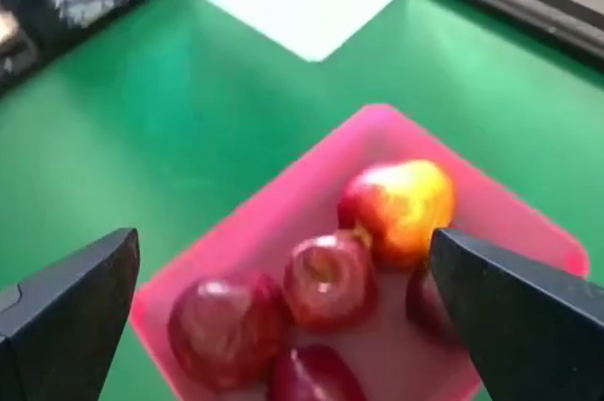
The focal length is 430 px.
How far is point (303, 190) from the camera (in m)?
0.359
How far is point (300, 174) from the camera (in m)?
0.347
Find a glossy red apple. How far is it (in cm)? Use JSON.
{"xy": [314, 387], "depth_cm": 26.5}
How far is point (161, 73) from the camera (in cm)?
50.4
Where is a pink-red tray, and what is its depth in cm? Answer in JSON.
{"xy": [418, 377], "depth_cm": 30.5}
